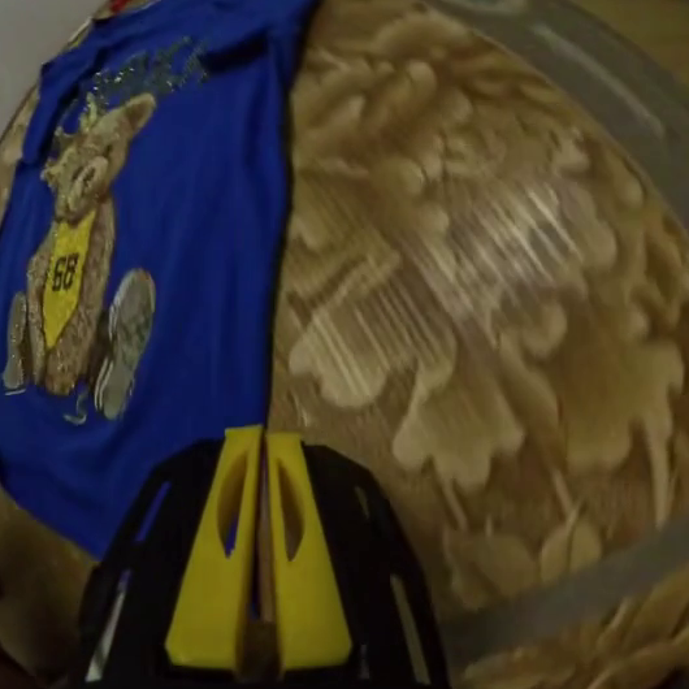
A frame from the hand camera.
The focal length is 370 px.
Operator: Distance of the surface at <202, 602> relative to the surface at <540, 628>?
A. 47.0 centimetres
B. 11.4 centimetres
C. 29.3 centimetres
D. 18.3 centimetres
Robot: D
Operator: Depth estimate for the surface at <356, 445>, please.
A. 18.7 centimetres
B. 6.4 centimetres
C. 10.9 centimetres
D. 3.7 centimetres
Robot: A
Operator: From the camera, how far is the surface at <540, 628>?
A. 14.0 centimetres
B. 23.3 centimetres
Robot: A
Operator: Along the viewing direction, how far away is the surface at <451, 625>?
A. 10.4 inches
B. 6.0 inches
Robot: B
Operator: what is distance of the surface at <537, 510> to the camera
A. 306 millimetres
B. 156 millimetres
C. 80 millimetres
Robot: B
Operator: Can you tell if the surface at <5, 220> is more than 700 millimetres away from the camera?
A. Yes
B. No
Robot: B
